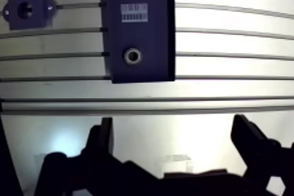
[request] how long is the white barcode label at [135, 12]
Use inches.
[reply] 2.1 inches
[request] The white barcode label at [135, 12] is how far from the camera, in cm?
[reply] 45.9 centimetres
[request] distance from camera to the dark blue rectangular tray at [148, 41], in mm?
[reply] 480 millimetres
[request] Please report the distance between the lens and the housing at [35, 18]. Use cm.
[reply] 44.1 centimetres
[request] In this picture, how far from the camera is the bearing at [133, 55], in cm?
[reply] 48.8 centimetres
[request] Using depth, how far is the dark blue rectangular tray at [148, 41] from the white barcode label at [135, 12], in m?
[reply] 0.063 metres
